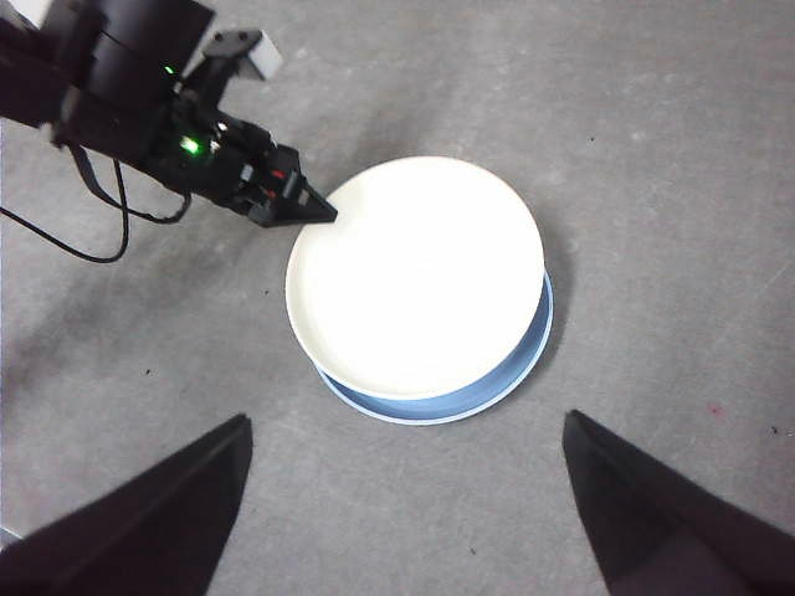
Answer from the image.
<question>how far left-right is the white plate at (413, 275) relative to the hand
Answer in a sentence.</question>
<answer>In the left-right direction, the white plate at (413, 275) is displaced from the claw by 0.4cm right.</answer>
<question>Does the blue plate at (491, 391) lie closer than 20cm to the tips of the claw?</question>
<answer>No</answer>
<question>If the hand keeps moving straight where it points, how far until the fingertips are level with the white plate at (413, 275)? Answer in a sentence.</question>
<answer>The gripper's remaining advance to be level with the white plate at (413, 275) is 30.4cm.</answer>
